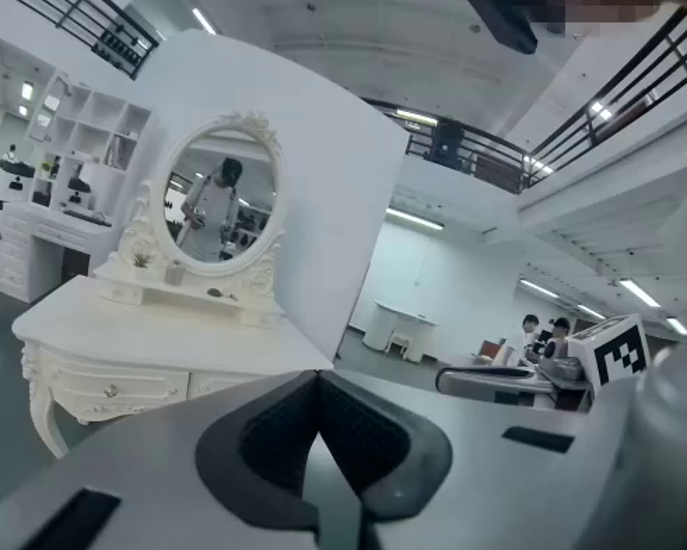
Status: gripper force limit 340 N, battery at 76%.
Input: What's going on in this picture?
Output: A gripper's jaws point towards a cream vanity whose mirror reflects a person, while other people are in the background of a large white room with an upper level.
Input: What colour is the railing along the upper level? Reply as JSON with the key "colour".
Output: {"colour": "black"}
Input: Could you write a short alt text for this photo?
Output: A robot gripper in front of an ornate dressing table with an oval mirror in a bright indoor space.
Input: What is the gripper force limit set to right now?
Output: 340 N
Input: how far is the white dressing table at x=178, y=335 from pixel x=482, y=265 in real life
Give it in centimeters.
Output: 458.2 centimetres
